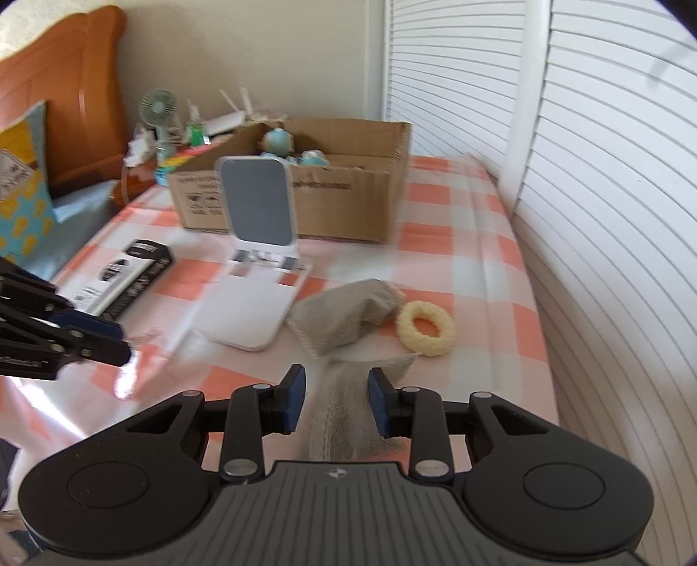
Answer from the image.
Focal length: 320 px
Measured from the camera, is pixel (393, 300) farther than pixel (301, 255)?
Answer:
Nope.
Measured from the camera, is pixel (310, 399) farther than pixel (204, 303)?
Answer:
Nope.
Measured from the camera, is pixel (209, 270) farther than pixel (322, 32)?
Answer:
Nope.
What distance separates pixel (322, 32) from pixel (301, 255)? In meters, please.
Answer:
0.938
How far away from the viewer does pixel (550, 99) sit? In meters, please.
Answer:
0.272
